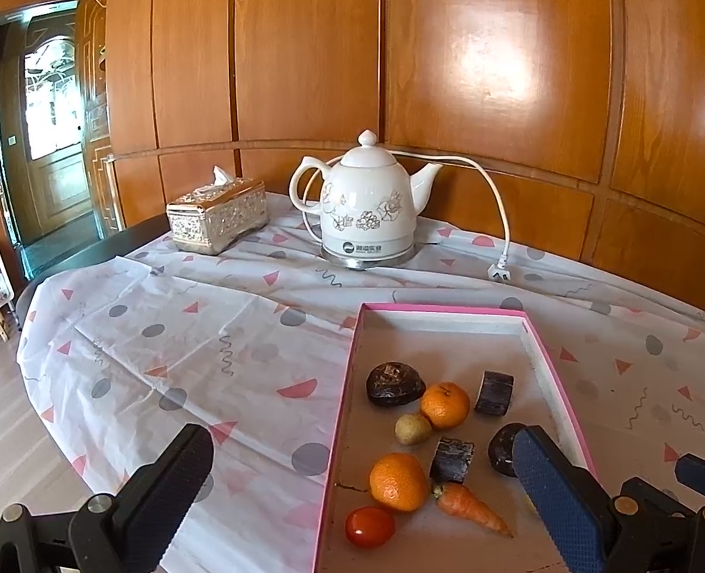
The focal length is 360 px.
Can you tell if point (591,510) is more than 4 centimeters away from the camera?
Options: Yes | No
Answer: Yes
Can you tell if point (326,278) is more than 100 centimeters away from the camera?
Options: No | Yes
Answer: No
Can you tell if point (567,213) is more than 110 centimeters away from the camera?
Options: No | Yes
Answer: No
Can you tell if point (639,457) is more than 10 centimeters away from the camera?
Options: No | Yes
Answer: Yes
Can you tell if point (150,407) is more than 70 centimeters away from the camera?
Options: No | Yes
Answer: No
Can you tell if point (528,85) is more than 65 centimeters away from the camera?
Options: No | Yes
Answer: No
